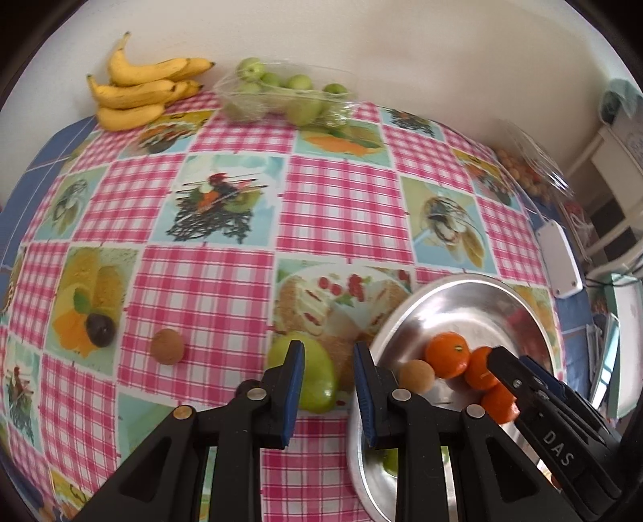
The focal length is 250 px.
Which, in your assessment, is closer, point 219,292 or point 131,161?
point 219,292

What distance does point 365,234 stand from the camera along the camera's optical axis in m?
0.219

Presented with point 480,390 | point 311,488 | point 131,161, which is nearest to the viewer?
point 311,488

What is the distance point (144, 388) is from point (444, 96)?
56.4 cm

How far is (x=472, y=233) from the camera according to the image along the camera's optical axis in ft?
0.815

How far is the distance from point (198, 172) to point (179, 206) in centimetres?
4.8

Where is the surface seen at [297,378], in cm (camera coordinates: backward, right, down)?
(-9.1, -1.1, 3.7)

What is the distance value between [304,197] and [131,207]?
0.606ft

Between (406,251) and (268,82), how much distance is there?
31.0 cm

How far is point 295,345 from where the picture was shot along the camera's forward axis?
0.357ft

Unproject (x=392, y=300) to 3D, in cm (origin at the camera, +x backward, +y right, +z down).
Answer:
(-19.7, 5.4, 1.5)

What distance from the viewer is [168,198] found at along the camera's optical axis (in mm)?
200

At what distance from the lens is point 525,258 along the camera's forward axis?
0.844 feet

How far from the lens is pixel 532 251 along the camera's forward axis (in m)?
0.268

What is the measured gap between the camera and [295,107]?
23.6 centimetres

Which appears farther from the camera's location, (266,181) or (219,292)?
(266,181)

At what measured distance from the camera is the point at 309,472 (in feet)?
0.442

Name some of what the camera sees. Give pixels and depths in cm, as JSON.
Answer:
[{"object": "pink checked cloth", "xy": [209, 289], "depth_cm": 17.4}, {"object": "steel bowl", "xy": [516, 300], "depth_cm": 18.5}, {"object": "green fruit", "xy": [390, 458], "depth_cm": 12.6}]
